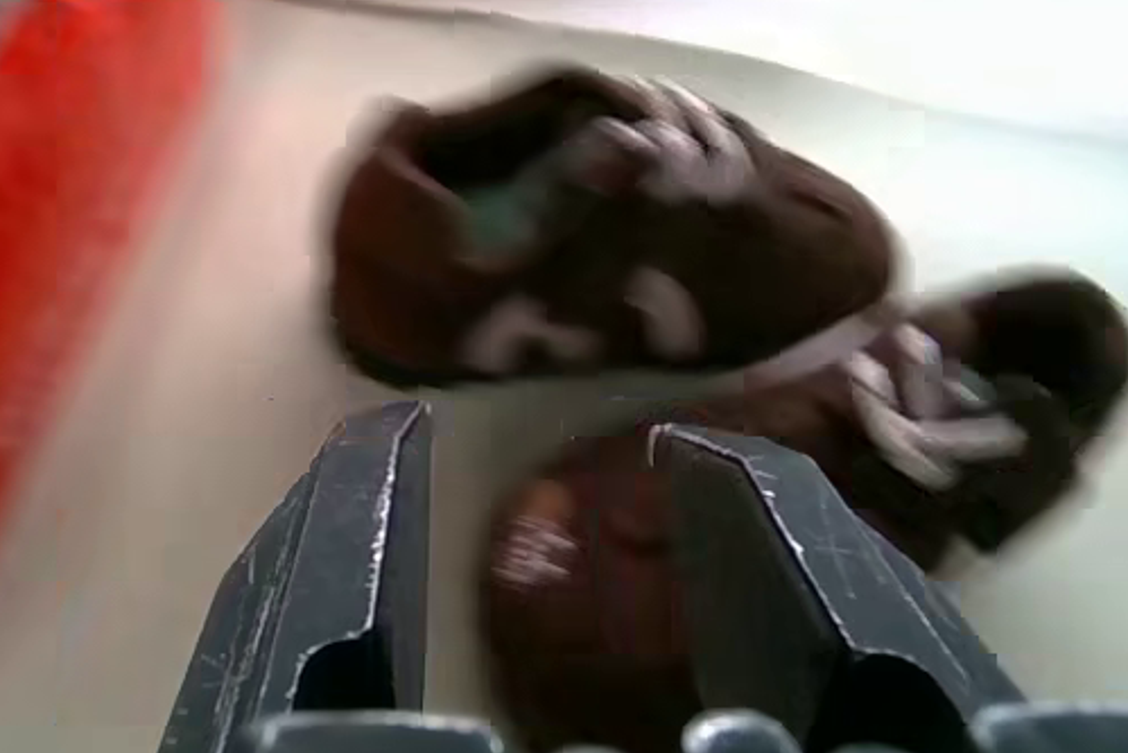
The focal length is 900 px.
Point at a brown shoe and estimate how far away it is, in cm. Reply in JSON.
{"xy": [588, 220], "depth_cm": 18.8}
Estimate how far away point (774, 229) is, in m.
0.202
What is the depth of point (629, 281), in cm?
19.8
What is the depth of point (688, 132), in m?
0.193
